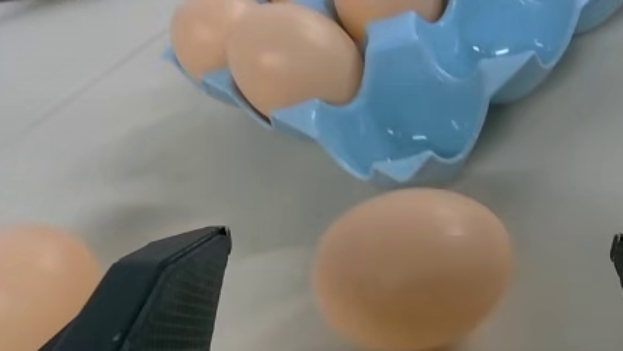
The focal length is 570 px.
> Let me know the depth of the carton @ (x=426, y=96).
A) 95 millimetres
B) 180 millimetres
B
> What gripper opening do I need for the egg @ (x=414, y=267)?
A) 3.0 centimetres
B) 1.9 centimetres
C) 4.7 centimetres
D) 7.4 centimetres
C
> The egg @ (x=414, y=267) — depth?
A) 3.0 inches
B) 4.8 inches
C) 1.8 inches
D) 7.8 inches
B
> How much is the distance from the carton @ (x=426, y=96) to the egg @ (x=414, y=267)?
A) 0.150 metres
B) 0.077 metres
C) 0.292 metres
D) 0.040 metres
B
